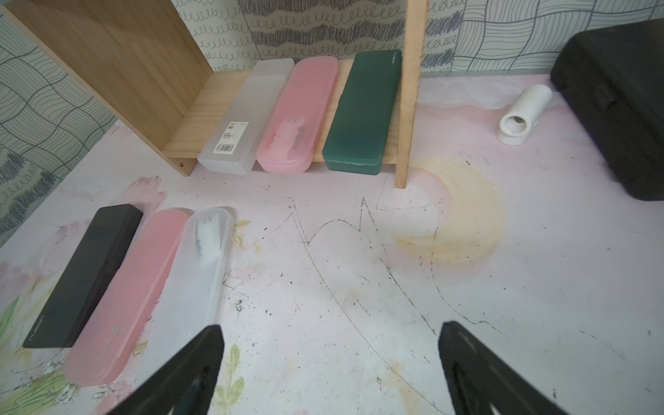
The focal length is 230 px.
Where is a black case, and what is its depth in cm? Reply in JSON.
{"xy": [84, 273], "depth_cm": 33.9}
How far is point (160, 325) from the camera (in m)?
0.30
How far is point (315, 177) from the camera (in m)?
0.38
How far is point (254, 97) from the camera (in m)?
0.36
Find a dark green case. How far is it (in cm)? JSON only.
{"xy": [364, 111], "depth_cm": 29.3}
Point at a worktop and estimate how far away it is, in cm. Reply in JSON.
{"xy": [394, 286], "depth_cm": 27.0}
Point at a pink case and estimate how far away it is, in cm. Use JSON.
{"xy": [297, 116], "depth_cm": 32.4}
